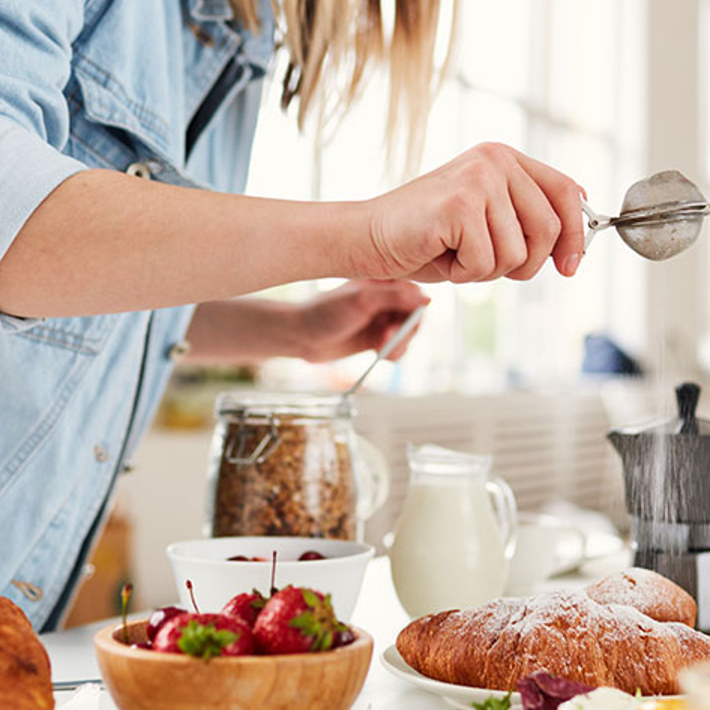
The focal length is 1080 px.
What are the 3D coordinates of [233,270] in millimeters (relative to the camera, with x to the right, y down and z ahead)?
(-88, -61, 775)

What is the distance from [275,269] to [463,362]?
401 centimetres

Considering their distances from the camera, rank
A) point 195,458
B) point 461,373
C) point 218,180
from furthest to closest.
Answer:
1. point 461,373
2. point 195,458
3. point 218,180

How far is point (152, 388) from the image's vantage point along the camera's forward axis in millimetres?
1286

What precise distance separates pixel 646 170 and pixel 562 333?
4.43ft

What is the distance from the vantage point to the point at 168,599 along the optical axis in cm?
359

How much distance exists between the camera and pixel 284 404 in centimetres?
109

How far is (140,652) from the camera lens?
59 centimetres

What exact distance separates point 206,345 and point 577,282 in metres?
4.34

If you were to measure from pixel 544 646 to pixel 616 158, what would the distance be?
18.3 ft

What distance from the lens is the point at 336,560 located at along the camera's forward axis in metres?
0.87

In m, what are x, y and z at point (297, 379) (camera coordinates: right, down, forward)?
(-0.21, 0.09, 3.92)

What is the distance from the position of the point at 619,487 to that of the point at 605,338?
13.1ft

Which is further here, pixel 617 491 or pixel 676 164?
pixel 676 164

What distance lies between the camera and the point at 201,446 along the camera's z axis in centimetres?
358

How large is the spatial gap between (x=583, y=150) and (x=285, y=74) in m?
4.67

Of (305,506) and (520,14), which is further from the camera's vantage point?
(520,14)

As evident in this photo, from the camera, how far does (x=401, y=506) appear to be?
3.77 feet

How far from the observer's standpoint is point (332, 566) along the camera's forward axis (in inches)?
34.0

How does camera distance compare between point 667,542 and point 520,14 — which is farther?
point 520,14

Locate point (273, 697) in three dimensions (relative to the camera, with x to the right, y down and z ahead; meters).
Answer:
(-0.04, 0.19, 0.59)

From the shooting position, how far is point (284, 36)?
127 cm

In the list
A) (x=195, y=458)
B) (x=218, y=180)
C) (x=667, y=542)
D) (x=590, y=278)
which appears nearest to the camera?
(x=667, y=542)
